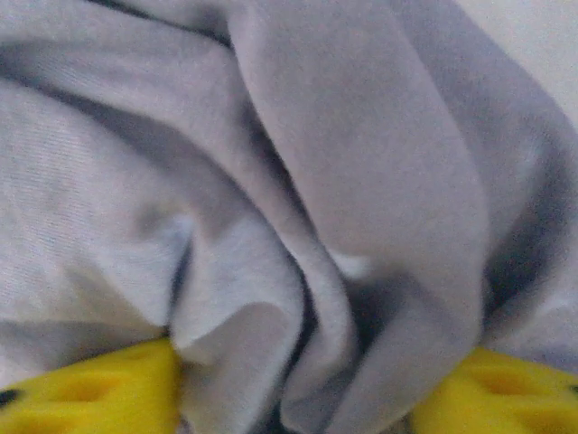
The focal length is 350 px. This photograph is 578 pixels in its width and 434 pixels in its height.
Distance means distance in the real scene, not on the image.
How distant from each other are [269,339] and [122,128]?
0.053 m

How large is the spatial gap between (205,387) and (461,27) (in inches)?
3.91

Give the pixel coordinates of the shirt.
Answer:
(343, 181)

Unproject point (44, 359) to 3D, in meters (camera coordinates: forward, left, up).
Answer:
(0.074, 0.052, -0.030)

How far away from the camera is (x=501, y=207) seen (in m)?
0.083

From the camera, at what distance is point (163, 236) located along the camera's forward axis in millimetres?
72

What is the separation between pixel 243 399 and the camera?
0.072 meters

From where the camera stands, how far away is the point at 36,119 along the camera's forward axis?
67 millimetres

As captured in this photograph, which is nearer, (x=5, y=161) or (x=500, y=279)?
(x=5, y=161)

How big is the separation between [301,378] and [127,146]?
60 millimetres

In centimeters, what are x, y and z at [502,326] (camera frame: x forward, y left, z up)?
(8.4, -5.1, -2.6)

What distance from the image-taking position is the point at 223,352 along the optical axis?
75 mm

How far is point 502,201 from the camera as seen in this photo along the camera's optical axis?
0.270ft

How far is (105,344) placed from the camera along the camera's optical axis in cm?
7.8

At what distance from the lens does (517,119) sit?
81mm

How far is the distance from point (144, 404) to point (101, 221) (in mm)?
37
